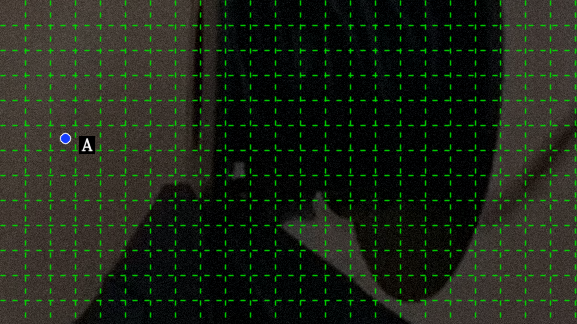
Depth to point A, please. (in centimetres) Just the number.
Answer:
16.8
